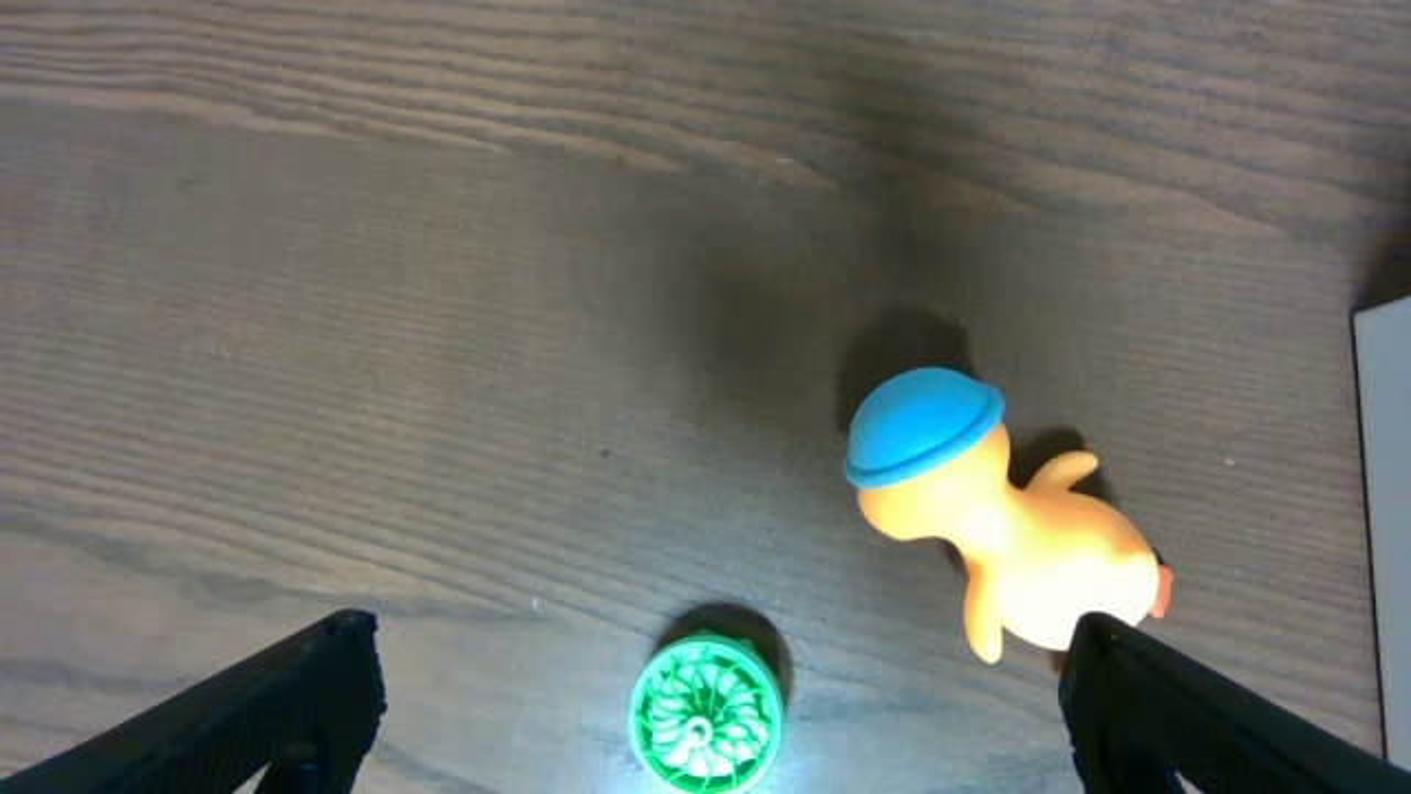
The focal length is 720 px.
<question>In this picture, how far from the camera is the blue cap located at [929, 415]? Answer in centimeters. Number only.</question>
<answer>21.3</answer>
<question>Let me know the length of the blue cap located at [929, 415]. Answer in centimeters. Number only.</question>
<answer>4.7</answer>
